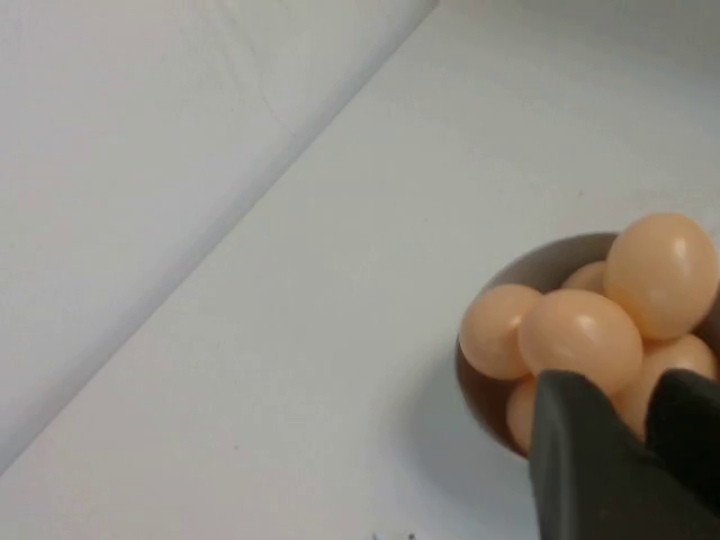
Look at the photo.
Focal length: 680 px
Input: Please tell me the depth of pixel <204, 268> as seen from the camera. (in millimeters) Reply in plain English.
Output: Relative to the camera, pixel <204, 268> sits at a depth of 580 millimeters.
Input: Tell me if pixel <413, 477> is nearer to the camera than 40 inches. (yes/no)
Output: Yes.
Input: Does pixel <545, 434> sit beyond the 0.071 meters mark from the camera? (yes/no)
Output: Yes.
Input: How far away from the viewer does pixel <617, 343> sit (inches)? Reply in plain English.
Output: Seen from the camera, pixel <617, 343> lies at a depth of 11.0 inches.
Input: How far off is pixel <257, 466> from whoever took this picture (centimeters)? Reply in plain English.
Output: Pixel <257, 466> has a depth from the camera of 44.3 centimeters.
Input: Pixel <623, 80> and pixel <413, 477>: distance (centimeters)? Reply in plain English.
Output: The real-world distance between pixel <623, 80> and pixel <413, 477> is approximately 30.2 centimeters.
